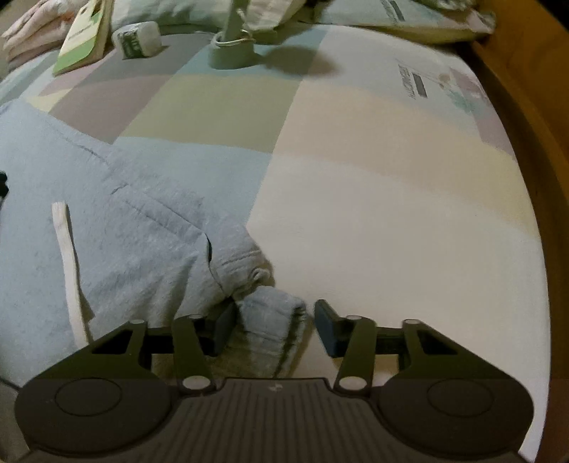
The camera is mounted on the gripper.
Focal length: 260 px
What's the depth to pixel (92, 60)?
(1) 16.3 centimetres
(2) 34.8 centimetres
(3) 74.2 centimetres
2
Find the distance between pixel (270, 388) and the camera.
(1) 5.6 centimetres
(2) 10.2 centimetres
1
Who is nearer to the camera, pixel (92, 60) or pixel (503, 198)?
(1) pixel (503, 198)
(2) pixel (92, 60)
1
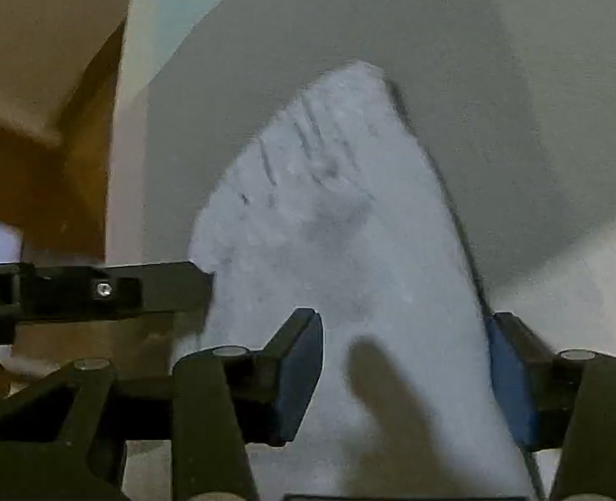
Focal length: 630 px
What's the depth to pixel (310, 120)?
(1) 20.8 centimetres
(2) 11.0 centimetres
1
Find the distance between pixel (414, 16) and the camera.
(1) 19.1 centimetres
(2) 10.8 centimetres
(3) 33.9 centimetres
1
Who is nearer to the camera, pixel (175, 97) or pixel (403, 403)?
(1) pixel (403, 403)
(2) pixel (175, 97)
1
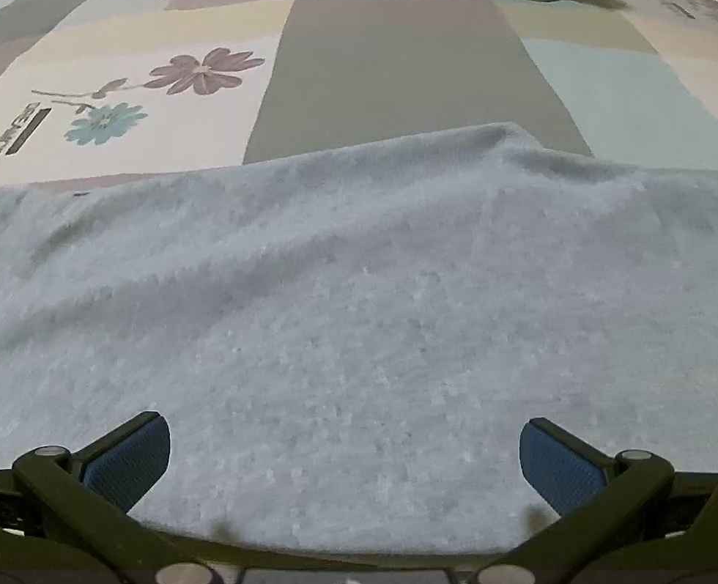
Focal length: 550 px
What's the depth to pixel (661, 20)?
(1) 124.1 centimetres
(2) 59.6 centimetres
(3) 258.4 centimetres
2
Find the distance between pixel (154, 5) and the camera.
(1) 28.9 centimetres
(2) 13.4 centimetres
(3) 134.4 centimetres
(4) 62.4 centimetres
4
